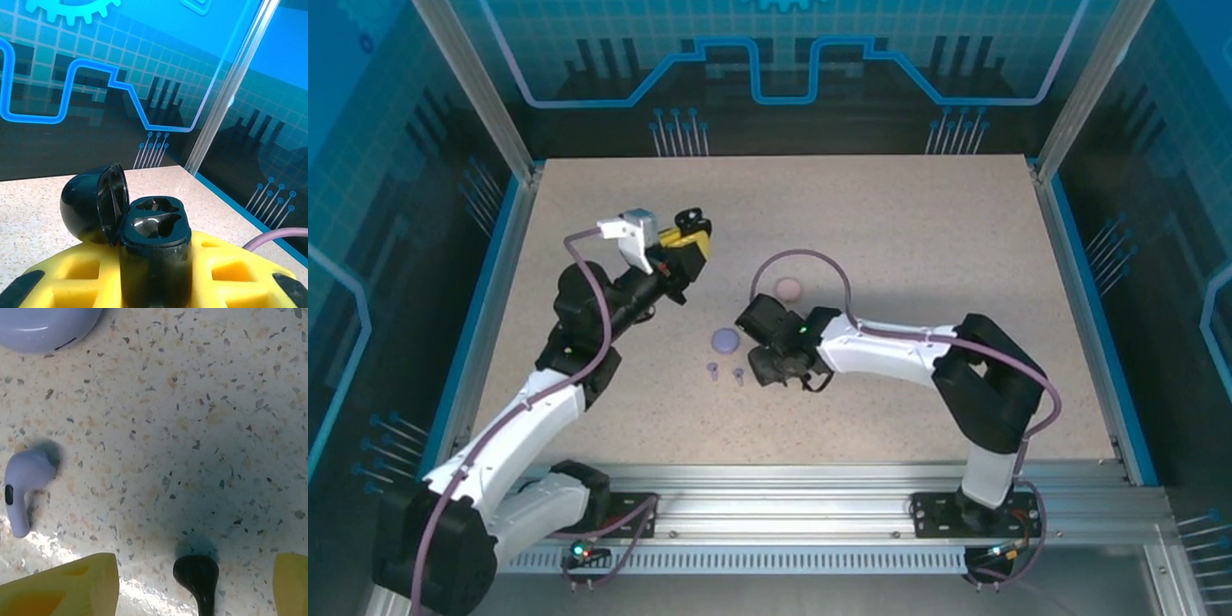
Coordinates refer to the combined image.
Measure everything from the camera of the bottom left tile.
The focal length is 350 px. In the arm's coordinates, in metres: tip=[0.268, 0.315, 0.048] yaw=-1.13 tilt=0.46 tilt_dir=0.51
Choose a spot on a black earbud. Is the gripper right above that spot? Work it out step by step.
Black earbud: at (200, 584)
Going straight down, the gripper lands at: (198, 534)
Offset right in the picture ≈ 0.001 m
Offset up in the picture ≈ -0.017 m
Picture right, in the arm's axes = (cos(yaw), sin(yaw)) = (cos(-1.13), sin(-1.13)) = (0.427, -0.904)
Picture up, in the arm's axes = (-sin(yaw), cos(yaw)) = (0.904, 0.427)
Move = offset right × picture right + offset up × picture up = 0.001 × (0.427, -0.904) + (-0.017) × (0.904, 0.427) = (-0.015, -0.008) m
New position = tip + move = (0.268, 0.315) + (-0.015, -0.008) = (0.253, 0.307) m
Length of the move = √((-0.015)² + (-0.008)²) = 0.017 m
Lined up (within 0.02 m)? 0.017 < 0.02, so yes
